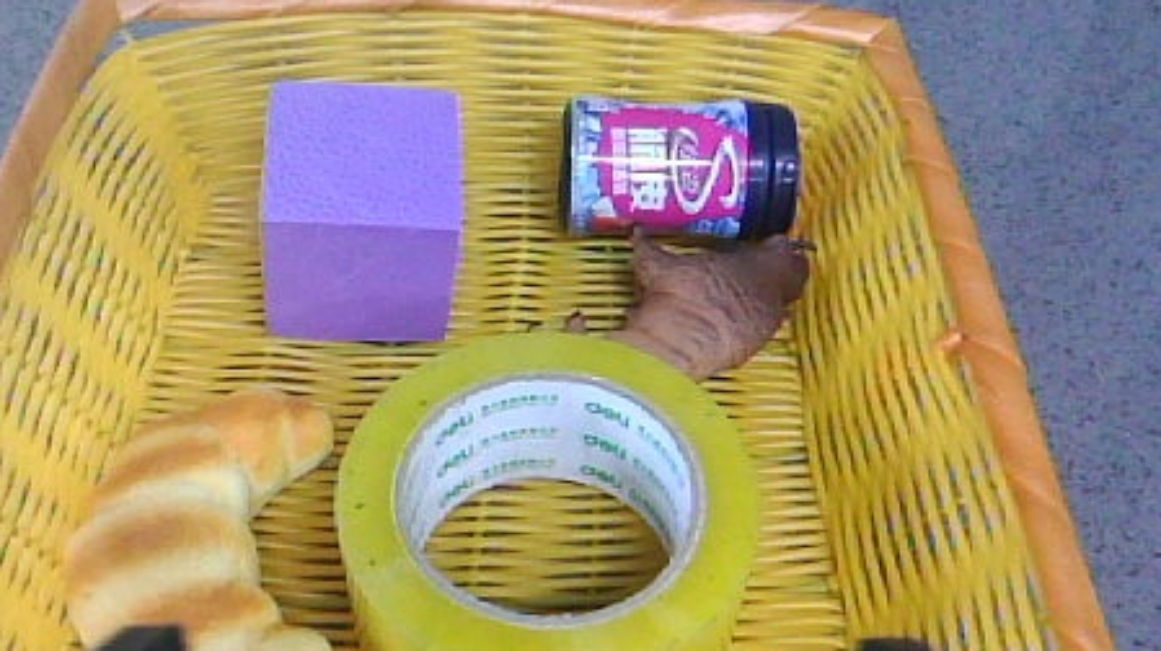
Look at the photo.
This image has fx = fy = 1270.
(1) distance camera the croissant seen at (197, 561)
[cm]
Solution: 32.8 cm
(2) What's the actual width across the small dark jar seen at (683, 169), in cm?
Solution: 4.5 cm
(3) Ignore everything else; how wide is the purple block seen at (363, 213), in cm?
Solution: 6.0 cm
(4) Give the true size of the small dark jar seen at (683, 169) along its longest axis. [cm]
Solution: 8.0 cm
